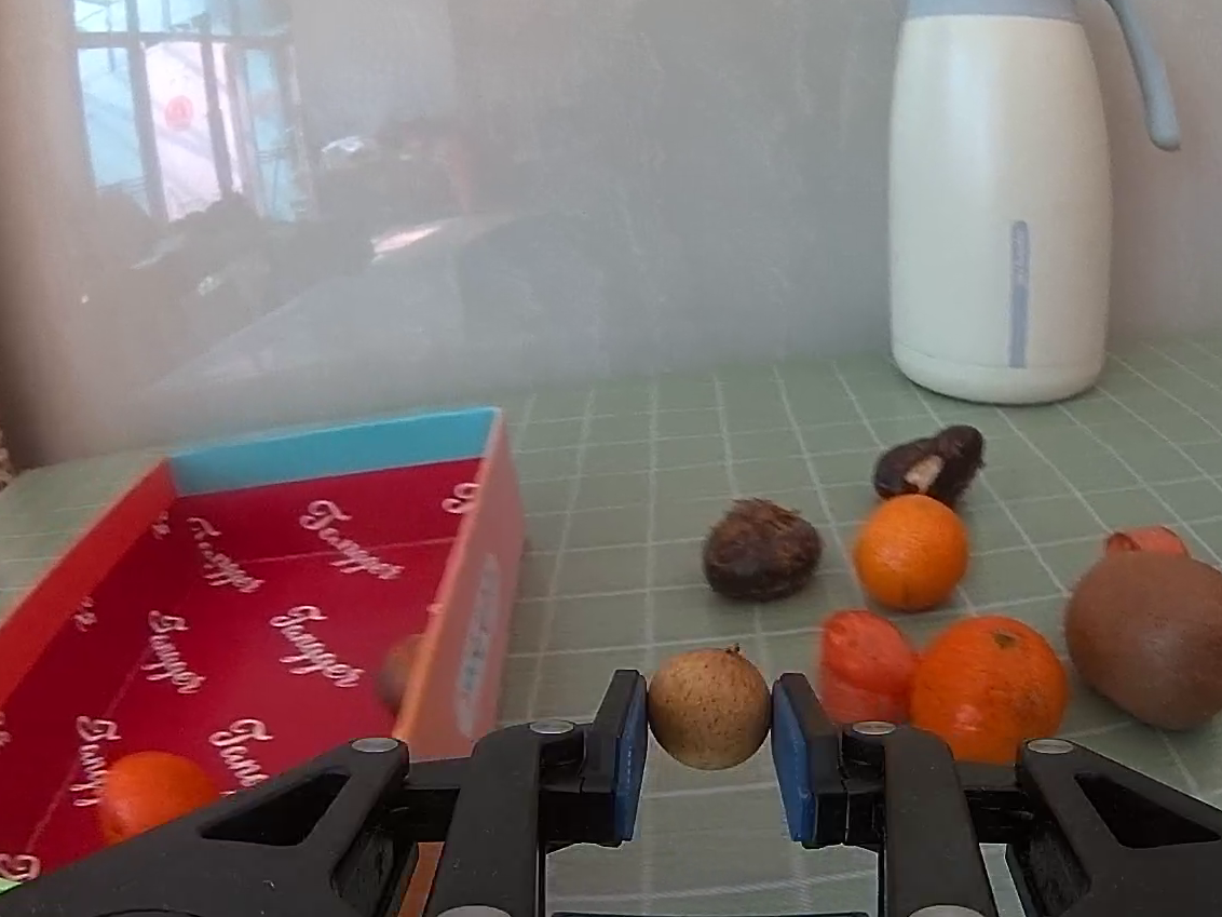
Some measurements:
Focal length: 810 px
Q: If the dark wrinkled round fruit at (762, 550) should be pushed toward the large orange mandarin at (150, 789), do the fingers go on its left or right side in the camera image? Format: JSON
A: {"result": "right"}
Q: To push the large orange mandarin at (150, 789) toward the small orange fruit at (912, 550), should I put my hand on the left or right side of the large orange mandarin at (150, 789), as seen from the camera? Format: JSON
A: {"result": "left"}
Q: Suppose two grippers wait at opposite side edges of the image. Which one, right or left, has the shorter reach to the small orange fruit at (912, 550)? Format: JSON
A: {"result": "right"}
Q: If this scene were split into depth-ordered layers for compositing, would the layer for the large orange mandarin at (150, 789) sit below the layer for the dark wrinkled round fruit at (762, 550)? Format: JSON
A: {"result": "no"}
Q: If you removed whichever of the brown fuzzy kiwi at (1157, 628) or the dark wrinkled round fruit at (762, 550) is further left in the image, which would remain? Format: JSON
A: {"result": "the brown fuzzy kiwi"}
